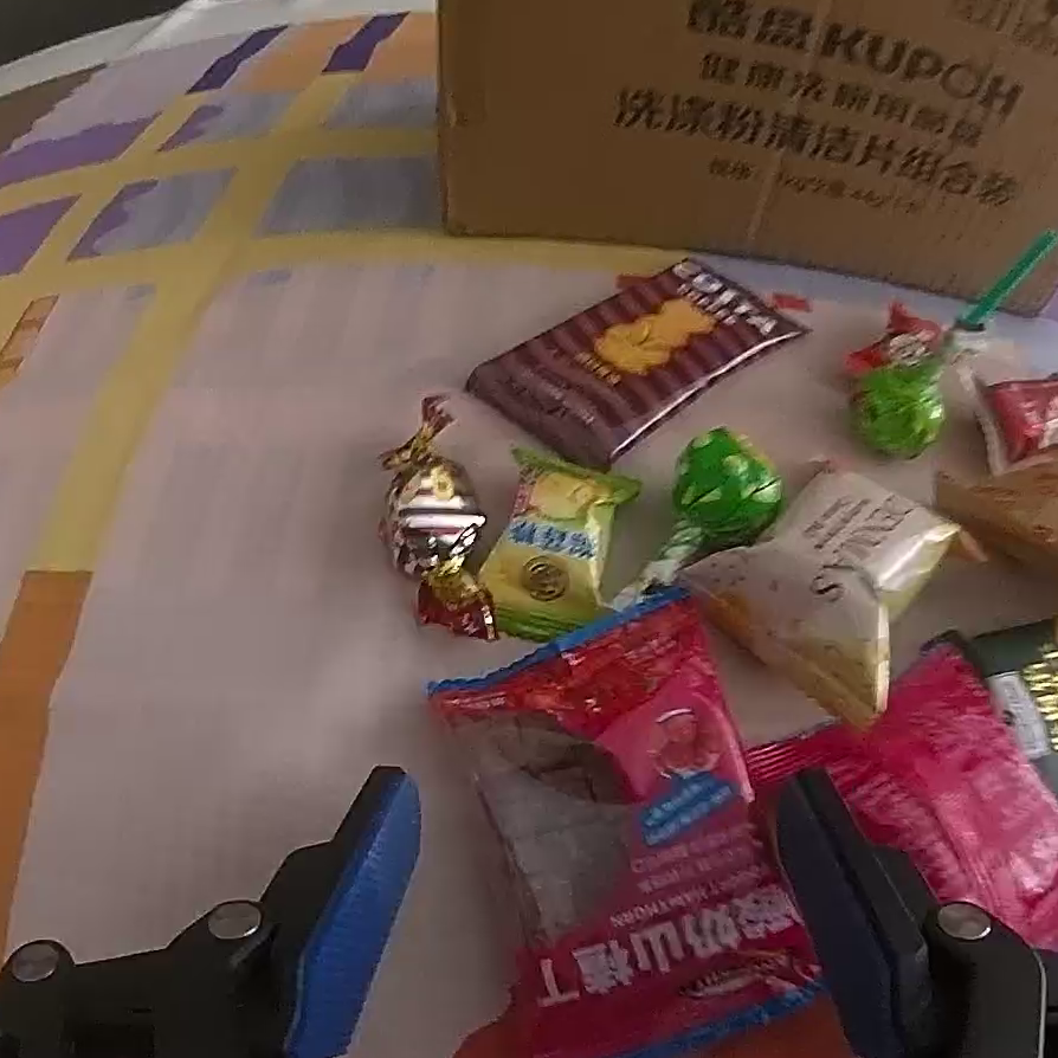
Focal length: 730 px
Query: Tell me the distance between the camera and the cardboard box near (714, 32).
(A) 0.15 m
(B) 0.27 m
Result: (A)
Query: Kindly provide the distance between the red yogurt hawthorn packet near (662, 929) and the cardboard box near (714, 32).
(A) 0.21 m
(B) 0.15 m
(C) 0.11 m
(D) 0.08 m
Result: (A)
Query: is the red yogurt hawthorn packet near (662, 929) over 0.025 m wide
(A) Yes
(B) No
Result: (A)
